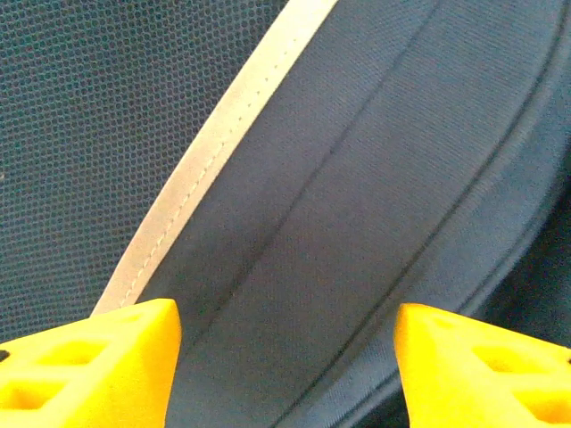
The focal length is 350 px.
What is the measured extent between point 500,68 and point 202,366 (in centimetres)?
12.9

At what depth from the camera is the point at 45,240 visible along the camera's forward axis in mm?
120

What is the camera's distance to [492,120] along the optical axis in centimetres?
9.9

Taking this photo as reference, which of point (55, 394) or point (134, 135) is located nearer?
point (55, 394)

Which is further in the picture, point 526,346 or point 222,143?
point 222,143

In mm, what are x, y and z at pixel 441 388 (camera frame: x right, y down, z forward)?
(33, 37, 73)

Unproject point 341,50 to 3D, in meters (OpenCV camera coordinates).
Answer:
(0.015, -0.043, 0.092)

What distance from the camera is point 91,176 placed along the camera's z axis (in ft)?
0.38

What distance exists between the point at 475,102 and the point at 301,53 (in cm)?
5.2

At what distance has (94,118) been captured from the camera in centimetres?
11.2

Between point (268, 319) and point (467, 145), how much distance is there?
0.266 feet

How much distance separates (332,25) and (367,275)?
73 mm

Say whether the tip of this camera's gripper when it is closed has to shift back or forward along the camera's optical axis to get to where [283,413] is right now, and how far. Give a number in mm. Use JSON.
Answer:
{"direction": "forward", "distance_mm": 29}

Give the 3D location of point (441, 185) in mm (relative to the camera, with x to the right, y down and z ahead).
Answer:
(47, -8, 103)

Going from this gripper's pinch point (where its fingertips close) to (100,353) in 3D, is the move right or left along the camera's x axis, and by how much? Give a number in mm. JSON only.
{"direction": "left", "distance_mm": 37}

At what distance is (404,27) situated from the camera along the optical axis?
0.300 ft

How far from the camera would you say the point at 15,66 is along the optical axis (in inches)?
4.26

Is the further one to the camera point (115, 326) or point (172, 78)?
point (172, 78)

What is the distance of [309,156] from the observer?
0.321ft

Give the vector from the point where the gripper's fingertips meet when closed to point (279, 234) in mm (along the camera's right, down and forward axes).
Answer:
(-2, -23, 12)

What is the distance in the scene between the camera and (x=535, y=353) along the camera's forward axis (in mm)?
67

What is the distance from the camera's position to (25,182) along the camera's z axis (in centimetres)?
11.8

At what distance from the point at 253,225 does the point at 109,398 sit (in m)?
0.06

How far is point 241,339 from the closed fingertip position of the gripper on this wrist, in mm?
27
